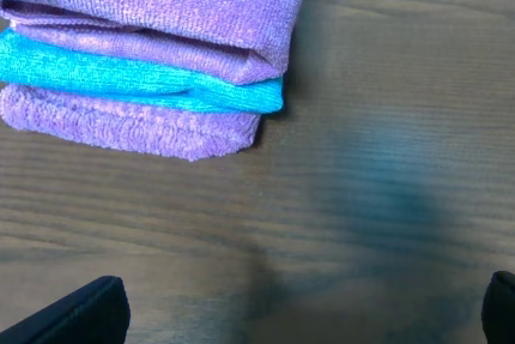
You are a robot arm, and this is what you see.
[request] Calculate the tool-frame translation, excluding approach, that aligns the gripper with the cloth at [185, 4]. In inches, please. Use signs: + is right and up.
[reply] [-1.8, 2.3]
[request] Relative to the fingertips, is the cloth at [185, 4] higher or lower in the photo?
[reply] higher
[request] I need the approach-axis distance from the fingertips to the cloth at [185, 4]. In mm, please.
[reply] 102
